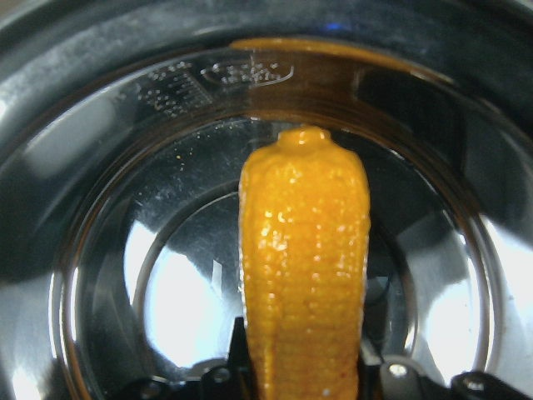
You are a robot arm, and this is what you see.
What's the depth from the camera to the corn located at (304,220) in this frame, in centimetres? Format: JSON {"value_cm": 11.1}
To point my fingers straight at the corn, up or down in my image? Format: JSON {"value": "up"}
